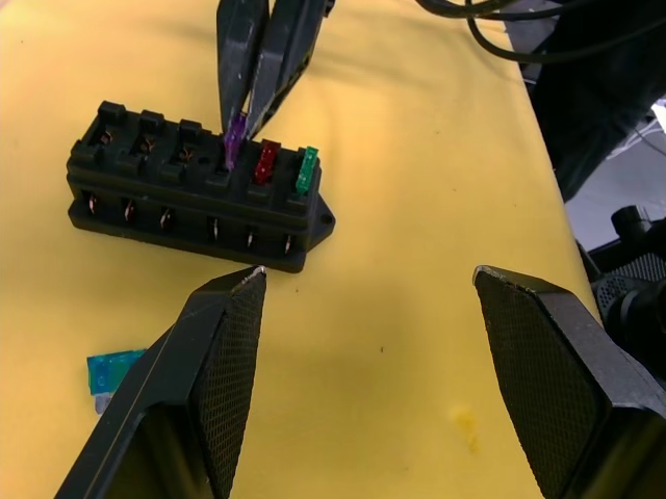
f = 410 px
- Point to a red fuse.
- 267,161
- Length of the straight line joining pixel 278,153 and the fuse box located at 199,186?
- approximately 0.033 metres
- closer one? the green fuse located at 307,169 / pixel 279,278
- the green fuse located at 307,169
